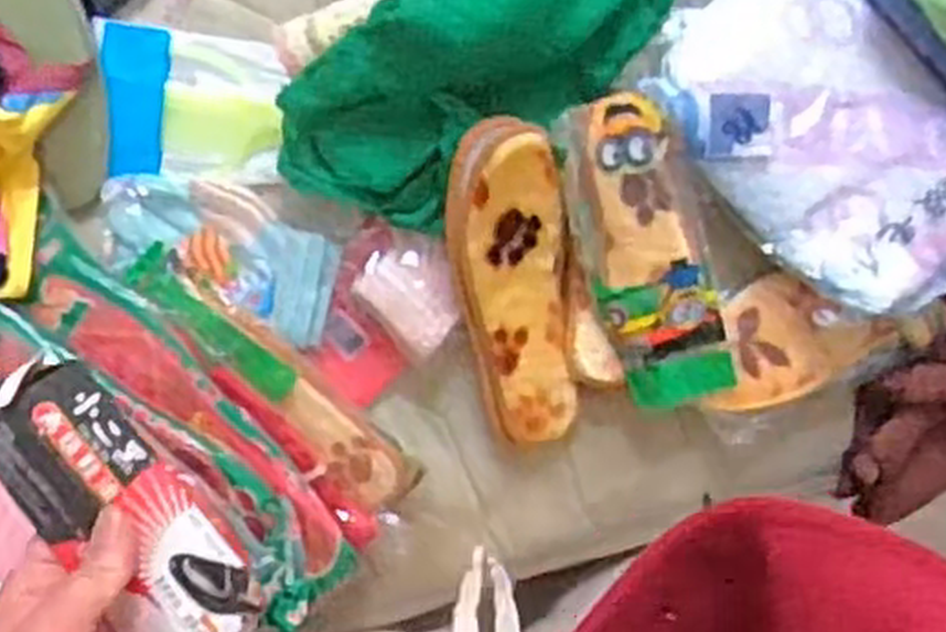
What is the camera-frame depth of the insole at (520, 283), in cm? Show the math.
Edge pixels: (493, 117), (536, 446)
Physical span across the view ~ 19.3 cm
Apparent span = sqrt((536 - 493)**2 + (446 - 117)**2) = 332 px
Focal length ~ 1130 px
Depth = focal length * physical span / apparent span = 1130 * 19.3 / 332 = 65.7 cm
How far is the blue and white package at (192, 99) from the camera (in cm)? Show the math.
Edge pixels: (102, 80), (289, 80)
Physical span across the view ~ 11.2 cm
Apparent span = 289 - 102 = 187 px
Depth = focal length * physical span / apparent span = 1130 * 11.2 / 187 = 67.7 cm
